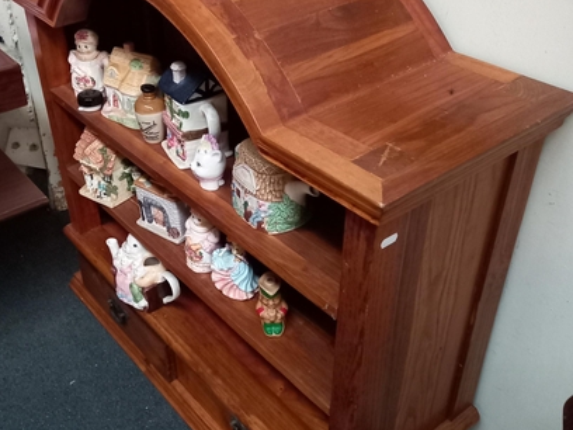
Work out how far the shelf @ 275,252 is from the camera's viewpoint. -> About 1.73m
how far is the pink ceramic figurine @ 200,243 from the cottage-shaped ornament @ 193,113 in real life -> About 0.28m
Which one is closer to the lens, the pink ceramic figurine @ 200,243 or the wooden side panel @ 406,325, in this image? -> The wooden side panel
